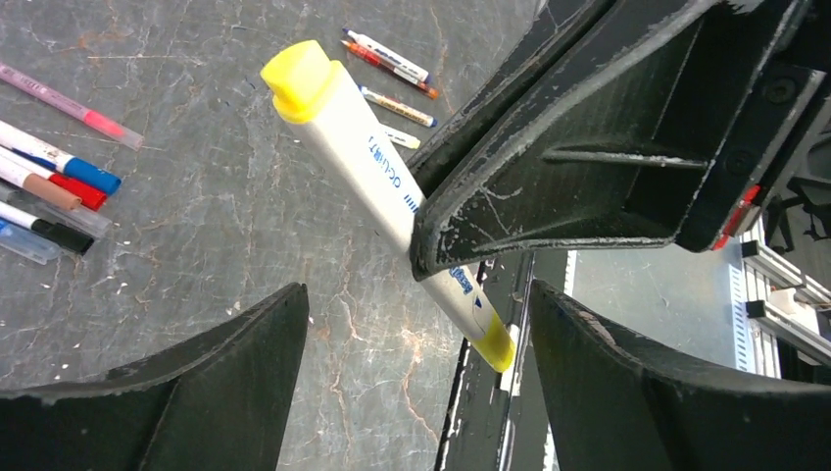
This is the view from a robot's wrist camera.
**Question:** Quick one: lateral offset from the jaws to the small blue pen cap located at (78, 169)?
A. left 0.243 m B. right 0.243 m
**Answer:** A. left 0.243 m

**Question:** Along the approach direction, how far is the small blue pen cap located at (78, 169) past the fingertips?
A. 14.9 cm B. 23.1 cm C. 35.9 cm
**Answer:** A. 14.9 cm

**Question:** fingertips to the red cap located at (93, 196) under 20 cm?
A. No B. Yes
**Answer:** A. No

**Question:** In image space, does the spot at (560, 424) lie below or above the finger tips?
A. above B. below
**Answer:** B. below

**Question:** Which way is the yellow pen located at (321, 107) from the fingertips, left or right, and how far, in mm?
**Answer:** left 14 mm

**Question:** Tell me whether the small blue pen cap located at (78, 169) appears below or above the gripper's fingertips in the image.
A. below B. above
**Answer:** B. above

